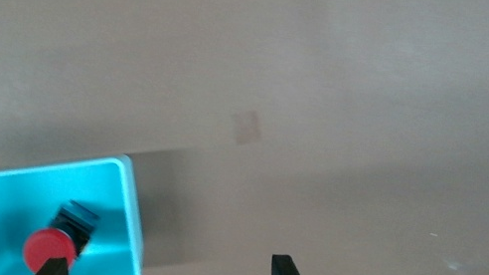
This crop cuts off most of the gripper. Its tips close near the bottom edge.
In which direction and by how much should the end effector translate sideways to align with the red button @ [47, 250]?
4.0 inches left.
How far ahead of the fingertips, in the direction they point, is the red button @ [47, 250]?
Around 4.7 inches.
